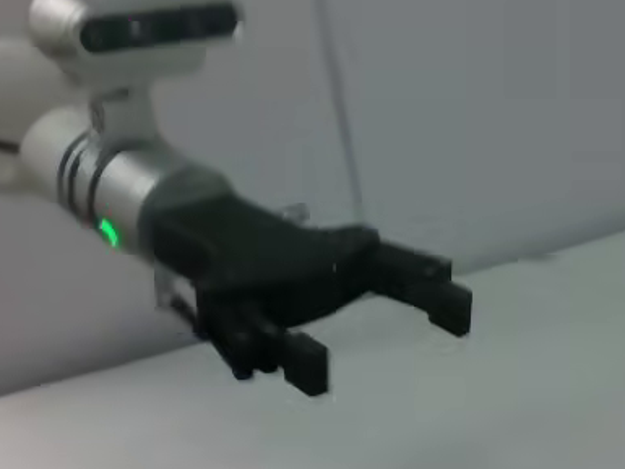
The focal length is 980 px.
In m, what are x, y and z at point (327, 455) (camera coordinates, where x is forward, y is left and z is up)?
(0.685, -0.010, -0.155)

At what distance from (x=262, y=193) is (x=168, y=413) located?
235 mm

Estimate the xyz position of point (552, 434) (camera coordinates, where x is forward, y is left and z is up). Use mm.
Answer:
(655, -163, -135)

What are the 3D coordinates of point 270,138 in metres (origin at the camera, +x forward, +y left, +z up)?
(0.919, 0.039, 0.088)

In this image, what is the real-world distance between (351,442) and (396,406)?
0.058 meters

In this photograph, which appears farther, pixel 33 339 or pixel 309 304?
pixel 33 339

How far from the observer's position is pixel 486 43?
953 mm

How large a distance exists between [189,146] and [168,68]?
14.79 inches

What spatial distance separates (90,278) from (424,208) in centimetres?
32.8

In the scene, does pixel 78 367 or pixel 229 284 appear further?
pixel 78 367

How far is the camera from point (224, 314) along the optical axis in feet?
1.450

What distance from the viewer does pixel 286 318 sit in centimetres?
45.1

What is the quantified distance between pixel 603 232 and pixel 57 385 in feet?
1.895

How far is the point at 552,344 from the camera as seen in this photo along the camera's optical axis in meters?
0.794

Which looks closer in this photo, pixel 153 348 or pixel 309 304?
pixel 309 304

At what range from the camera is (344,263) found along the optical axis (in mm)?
462

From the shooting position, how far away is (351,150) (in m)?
0.943

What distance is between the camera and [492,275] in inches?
38.55

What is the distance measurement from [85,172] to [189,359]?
1.347ft

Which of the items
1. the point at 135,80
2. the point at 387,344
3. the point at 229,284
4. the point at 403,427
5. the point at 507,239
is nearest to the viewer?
the point at 229,284

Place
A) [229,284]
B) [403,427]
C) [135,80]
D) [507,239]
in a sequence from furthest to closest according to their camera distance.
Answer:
[507,239]
[403,427]
[135,80]
[229,284]

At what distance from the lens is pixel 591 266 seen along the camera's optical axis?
3.115 feet

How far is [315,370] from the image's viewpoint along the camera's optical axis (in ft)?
1.392
